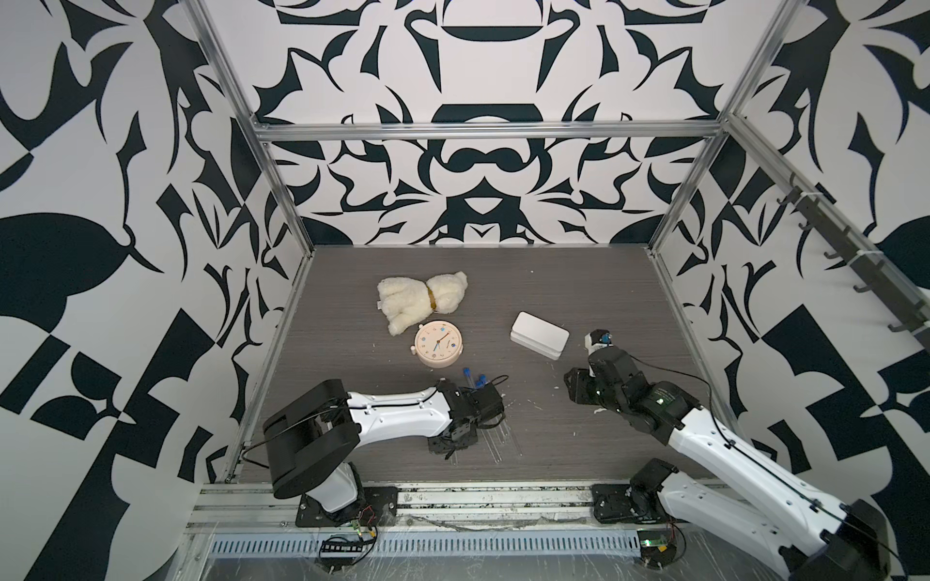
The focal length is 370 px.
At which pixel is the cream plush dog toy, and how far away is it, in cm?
(404, 301), 96.5 cm
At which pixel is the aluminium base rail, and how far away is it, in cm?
(212, 507), 76.8 cm
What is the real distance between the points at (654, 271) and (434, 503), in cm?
96.3
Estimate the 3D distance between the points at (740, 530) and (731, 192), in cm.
75.9
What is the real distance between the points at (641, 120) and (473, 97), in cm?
43.5
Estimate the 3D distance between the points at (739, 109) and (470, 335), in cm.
87.2
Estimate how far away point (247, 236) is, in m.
0.95
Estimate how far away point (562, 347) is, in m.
0.95
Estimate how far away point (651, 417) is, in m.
0.55
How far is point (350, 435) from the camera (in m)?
0.44
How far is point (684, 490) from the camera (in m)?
0.62
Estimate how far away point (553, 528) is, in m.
0.73
